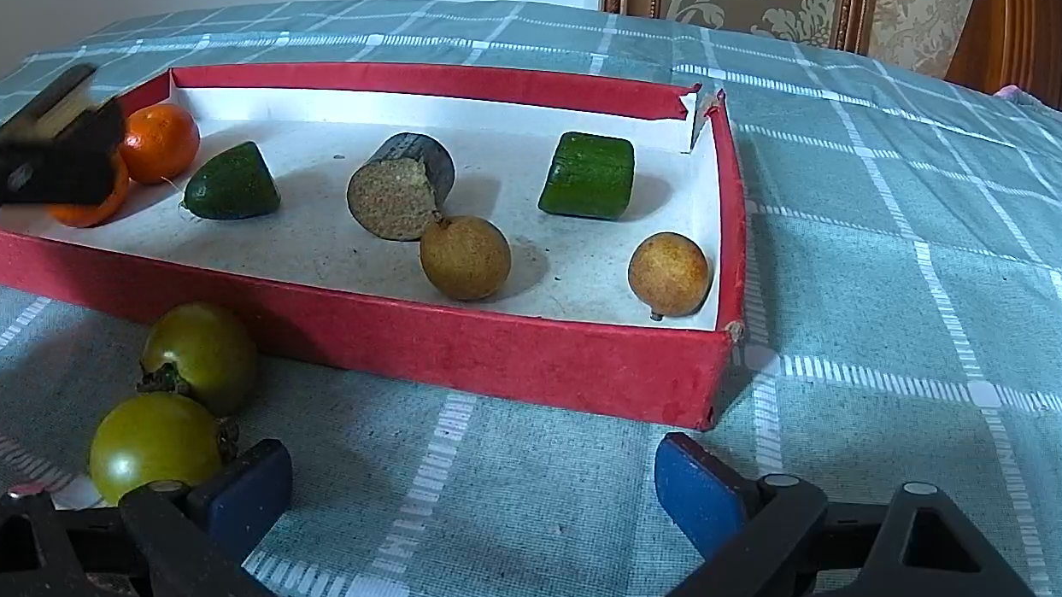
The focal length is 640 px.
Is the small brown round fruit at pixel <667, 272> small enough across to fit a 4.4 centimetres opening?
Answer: yes
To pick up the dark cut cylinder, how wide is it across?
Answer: Somewhere near 3.1 centimetres.
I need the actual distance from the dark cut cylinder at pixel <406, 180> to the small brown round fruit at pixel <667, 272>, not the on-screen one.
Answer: Just about 9.6 centimetres.
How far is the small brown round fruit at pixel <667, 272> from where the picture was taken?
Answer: Approximately 19.2 centimetres.
